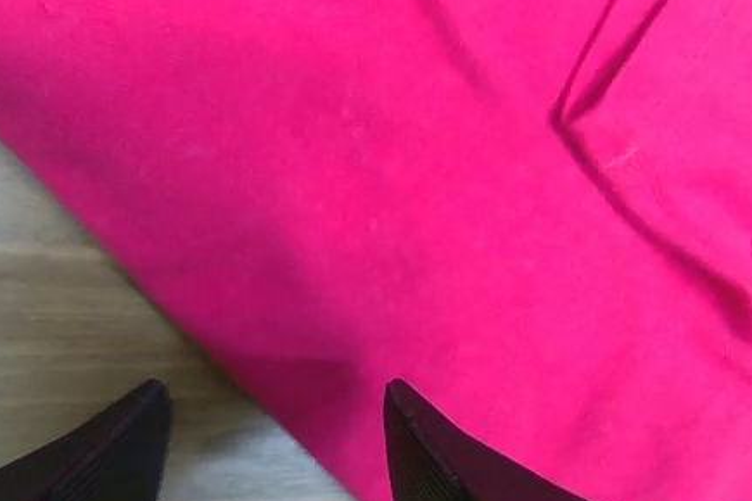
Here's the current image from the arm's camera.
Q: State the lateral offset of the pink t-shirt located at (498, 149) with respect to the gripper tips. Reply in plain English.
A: The lateral shift required before the jaws line up with the pink t-shirt located at (498, 149) is 54 millimetres to the right.
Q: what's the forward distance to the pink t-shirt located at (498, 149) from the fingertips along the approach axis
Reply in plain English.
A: Ignoring sideways offset, the pink t-shirt located at (498, 149) is ahead of the fingertips along the gripper's pointing direction by 51 millimetres.
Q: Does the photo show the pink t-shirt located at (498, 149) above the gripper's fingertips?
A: Yes.
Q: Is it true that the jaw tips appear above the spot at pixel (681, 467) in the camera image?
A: Yes.
